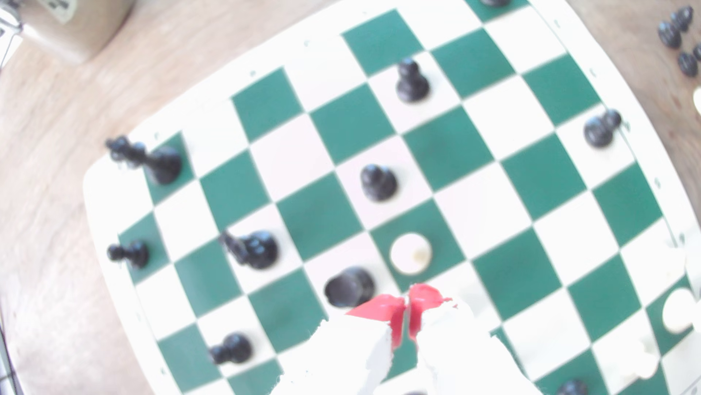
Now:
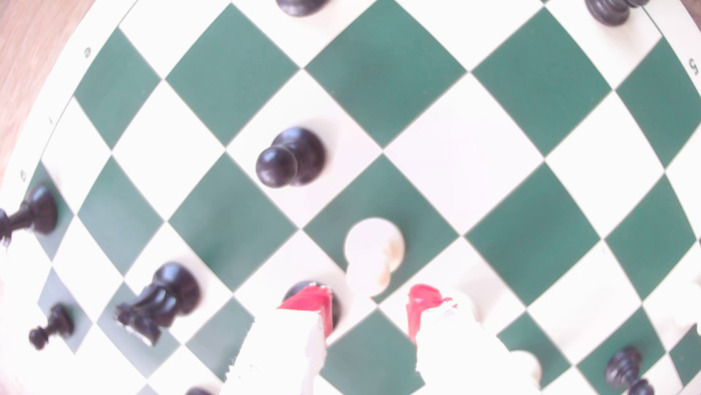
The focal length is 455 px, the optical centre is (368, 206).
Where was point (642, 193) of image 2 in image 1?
[599, 262]
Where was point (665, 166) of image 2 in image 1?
[620, 247]
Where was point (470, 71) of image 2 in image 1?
[497, 161]
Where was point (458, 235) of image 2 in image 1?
[466, 259]
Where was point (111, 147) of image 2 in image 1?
[249, 142]
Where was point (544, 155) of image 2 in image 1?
[533, 221]
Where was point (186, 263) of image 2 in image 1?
[276, 235]
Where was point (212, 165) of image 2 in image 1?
[321, 176]
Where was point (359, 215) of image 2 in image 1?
[407, 230]
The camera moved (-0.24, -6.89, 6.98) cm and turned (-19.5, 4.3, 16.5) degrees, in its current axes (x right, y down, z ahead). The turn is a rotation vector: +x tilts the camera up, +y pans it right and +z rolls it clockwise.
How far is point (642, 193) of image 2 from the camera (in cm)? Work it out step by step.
Same point in image 1: (599, 262)
Lens distortion: too large to triangulate
Depth ≈ 13.6 cm
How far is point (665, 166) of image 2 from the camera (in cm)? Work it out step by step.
Same point in image 1: (620, 247)
Lens distortion: too large to triangulate
Depth ≈ 13.3 cm
